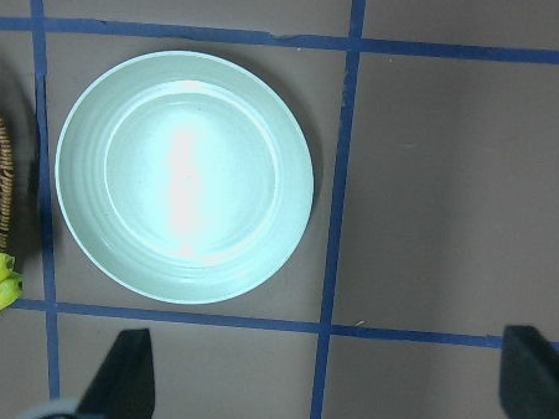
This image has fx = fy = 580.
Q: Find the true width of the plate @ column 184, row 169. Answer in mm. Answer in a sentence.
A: For the plate @ column 184, row 169, the width is 196 millimeters.
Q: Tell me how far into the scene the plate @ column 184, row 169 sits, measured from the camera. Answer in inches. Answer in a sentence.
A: The estimated depth of the plate @ column 184, row 169 from the camera is 17.9 inches.
